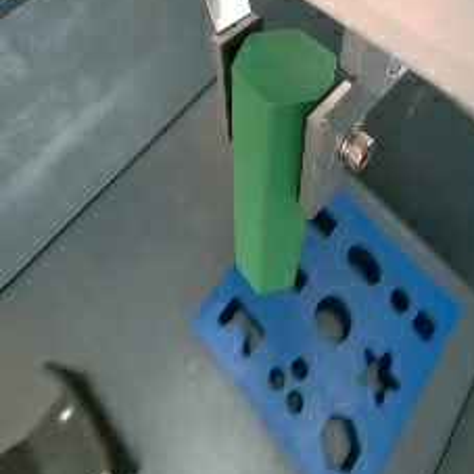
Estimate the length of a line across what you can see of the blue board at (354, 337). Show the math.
True span: about 24.1 cm
Opposite edges: (255, 410), (433, 280)
Span in pixels = sqrt((433 - 255)^2 + (410 - 280)^2) = 220 px
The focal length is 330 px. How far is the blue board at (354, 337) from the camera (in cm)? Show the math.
Depth = focal length * true span / span in pixels = 330 * 24.1 / 220 = 36.2 cm
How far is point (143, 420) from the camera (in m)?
0.394
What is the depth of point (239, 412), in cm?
39.5
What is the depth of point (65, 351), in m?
0.422
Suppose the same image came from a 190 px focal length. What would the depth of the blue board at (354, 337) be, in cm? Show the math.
Depth = focal length * true span / span in pixels = 190 * 24.1 / 220 = 20.8 cm
